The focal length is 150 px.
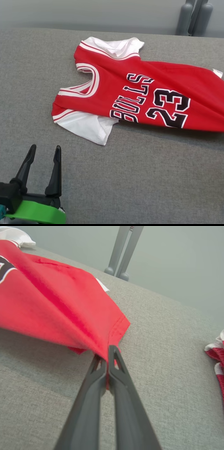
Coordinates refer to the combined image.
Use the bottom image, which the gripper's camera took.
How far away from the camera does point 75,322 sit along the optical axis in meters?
0.133

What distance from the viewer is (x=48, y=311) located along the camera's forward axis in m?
0.128

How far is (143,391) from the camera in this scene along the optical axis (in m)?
0.189

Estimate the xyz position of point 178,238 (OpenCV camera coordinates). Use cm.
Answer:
(23.3, -34.6, 53.9)

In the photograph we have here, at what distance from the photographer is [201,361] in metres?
0.258

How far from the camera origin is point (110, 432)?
153mm

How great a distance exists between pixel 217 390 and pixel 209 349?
0.070 metres

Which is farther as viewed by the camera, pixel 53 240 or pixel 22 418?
pixel 53 240

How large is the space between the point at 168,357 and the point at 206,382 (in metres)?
0.065

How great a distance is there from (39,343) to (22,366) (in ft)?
0.105

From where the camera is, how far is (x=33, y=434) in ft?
0.425

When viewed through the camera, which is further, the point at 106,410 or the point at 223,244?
the point at 223,244

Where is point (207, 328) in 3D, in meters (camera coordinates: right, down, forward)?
(0.204, -0.020, 0.339)

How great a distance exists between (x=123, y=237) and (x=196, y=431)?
613mm

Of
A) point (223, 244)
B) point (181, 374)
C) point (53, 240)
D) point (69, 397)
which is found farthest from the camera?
point (53, 240)

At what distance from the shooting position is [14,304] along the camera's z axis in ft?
0.417

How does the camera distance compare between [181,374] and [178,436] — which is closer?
[178,436]

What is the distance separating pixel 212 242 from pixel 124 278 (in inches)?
12.98

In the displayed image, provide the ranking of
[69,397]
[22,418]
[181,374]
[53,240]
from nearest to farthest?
[22,418], [69,397], [181,374], [53,240]

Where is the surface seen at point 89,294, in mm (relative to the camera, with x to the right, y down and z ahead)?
(-31, -59, 205)

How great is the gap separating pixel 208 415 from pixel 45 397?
0.201m

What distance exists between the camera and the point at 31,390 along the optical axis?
0.485ft

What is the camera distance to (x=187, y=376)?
227 millimetres
